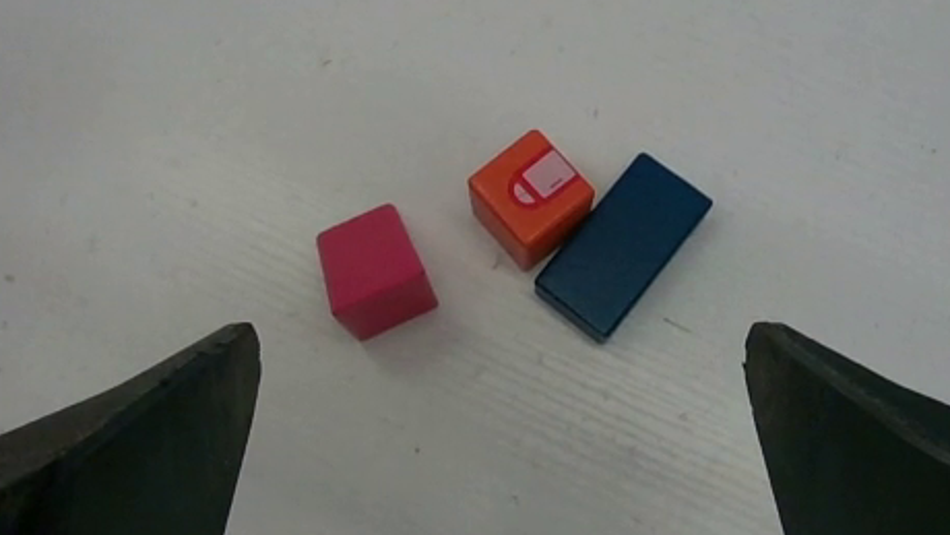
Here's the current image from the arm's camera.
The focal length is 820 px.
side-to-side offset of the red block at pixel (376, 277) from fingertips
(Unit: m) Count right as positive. -0.039
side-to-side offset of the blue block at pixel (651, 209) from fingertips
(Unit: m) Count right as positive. 0.046
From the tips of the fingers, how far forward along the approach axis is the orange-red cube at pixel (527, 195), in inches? 3.4
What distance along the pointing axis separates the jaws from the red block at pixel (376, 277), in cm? 6.0
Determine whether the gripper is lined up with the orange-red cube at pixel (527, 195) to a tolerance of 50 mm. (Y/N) N
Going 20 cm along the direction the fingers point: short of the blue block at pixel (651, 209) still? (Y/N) N
